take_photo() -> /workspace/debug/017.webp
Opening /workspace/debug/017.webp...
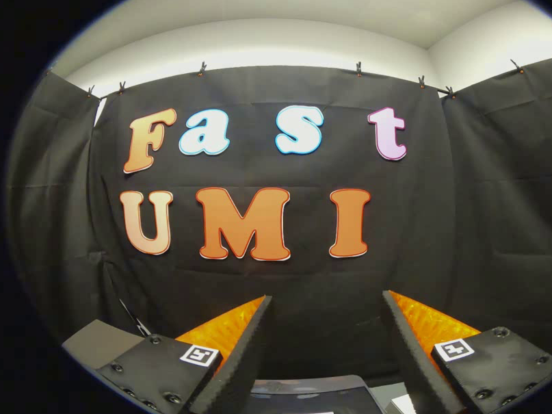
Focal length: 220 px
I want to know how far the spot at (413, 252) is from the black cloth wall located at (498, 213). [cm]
42.9 cm
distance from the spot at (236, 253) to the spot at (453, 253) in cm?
97.1 cm
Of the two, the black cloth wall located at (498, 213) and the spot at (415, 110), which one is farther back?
the spot at (415, 110)
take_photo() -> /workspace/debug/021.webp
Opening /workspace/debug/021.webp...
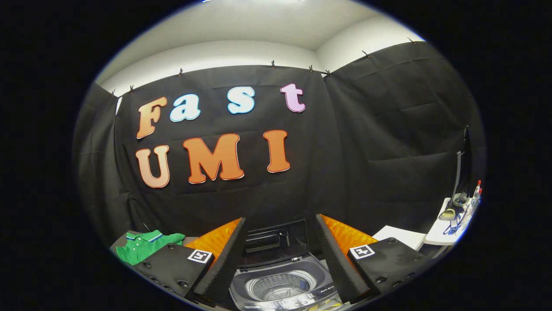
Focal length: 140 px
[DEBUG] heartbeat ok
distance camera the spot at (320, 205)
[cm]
98.9 cm
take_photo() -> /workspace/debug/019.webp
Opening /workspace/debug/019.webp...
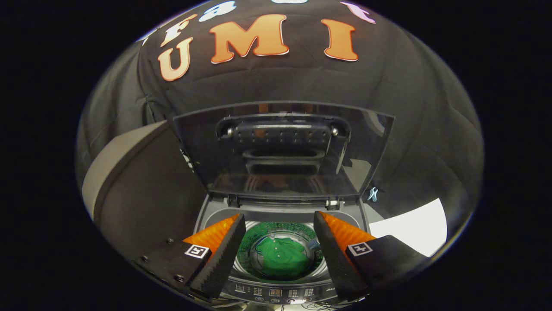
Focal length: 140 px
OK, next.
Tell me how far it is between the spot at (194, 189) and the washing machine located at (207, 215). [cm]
8.6 cm
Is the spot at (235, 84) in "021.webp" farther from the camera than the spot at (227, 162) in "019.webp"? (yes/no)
yes
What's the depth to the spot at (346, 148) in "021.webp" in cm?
101.2 cm
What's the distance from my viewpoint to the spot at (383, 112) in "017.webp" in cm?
86.9 cm
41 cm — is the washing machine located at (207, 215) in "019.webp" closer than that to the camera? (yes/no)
yes
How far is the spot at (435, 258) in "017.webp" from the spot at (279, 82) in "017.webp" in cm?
118.9 cm
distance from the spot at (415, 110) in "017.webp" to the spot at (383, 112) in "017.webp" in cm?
20.1 cm
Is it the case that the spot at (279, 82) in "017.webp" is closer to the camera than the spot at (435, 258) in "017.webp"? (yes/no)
no
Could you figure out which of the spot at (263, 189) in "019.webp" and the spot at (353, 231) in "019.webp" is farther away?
the spot at (263, 189) in "019.webp"
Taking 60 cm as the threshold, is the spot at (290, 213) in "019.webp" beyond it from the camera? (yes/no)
no
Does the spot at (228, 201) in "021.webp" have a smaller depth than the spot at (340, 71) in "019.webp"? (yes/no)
no
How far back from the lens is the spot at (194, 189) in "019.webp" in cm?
30.9 cm
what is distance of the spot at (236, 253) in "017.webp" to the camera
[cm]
86.9 cm
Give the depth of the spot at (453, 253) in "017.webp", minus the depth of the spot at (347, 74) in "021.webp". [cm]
-14.0 cm
